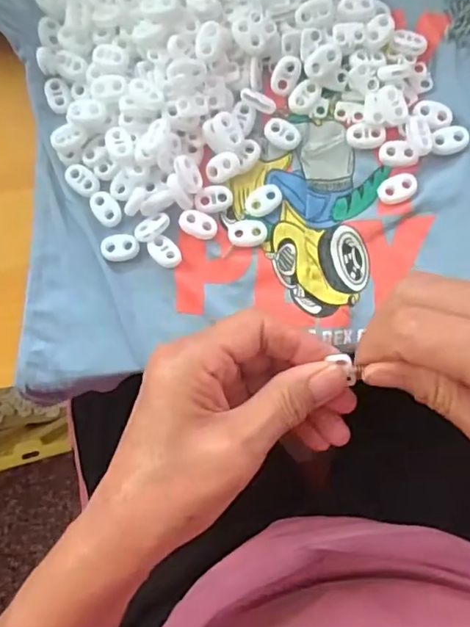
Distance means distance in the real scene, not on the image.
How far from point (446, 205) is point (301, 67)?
0.384ft

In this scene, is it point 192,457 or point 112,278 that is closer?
point 192,457

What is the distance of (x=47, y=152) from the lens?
1.076 feet

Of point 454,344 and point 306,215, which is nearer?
point 454,344

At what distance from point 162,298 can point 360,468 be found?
279mm

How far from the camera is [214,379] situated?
9.23 inches

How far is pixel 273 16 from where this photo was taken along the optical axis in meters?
0.316

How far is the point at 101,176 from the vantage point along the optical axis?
0.326 metres

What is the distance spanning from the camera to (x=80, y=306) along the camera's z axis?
1.067 feet

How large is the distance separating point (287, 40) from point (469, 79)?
110 mm

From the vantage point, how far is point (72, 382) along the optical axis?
0.326m

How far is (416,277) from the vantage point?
0.241m

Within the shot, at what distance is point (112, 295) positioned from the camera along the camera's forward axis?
0.323 m

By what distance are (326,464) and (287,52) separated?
0.350 metres

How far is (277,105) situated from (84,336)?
18.1cm

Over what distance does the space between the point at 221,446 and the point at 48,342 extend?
0.149 meters

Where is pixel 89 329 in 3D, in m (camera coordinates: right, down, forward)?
(-0.087, 0.009, 0.324)

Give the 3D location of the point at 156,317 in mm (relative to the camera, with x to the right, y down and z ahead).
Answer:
(-46, 2, 322)

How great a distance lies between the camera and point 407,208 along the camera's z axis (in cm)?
31.5

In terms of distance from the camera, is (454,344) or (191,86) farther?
(191,86)

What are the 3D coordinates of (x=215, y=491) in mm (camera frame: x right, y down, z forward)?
(-8, 72, 223)
